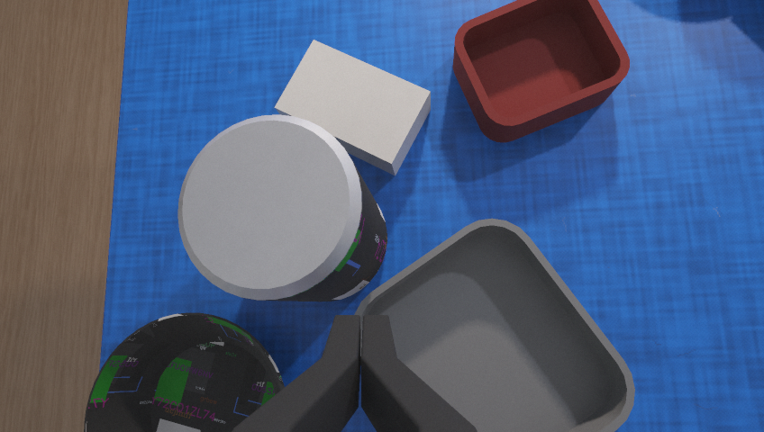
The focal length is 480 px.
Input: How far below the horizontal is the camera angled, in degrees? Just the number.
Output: 78
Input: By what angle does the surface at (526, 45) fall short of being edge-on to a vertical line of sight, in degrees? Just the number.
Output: 90
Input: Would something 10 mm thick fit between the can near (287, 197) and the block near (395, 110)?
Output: Yes
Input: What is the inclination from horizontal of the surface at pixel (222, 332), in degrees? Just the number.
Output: 63
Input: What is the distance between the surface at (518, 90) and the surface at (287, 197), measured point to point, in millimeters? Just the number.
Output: 174
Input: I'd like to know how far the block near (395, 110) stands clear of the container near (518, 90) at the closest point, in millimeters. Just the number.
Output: 23
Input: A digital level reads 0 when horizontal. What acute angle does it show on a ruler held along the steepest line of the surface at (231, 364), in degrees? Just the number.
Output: 0
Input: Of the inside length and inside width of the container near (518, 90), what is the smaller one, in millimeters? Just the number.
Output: 59
